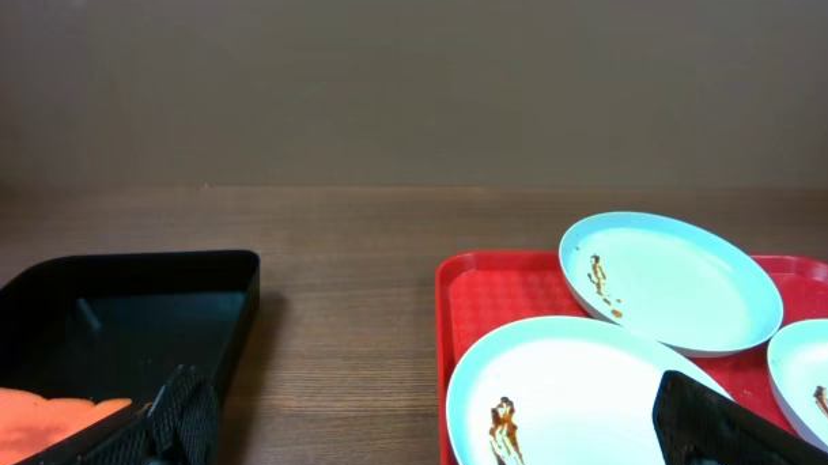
gripper advance to level with the smeared plate at x=820, y=347: 20.1 cm
side offset from the fingertips to the smeared plate at x=820, y=347: right by 30.2 cm
the tray at x=499, y=287 left-right relation to gripper: right
the tray at x=499, y=287 depth along approach from fingertips: 28.1 cm
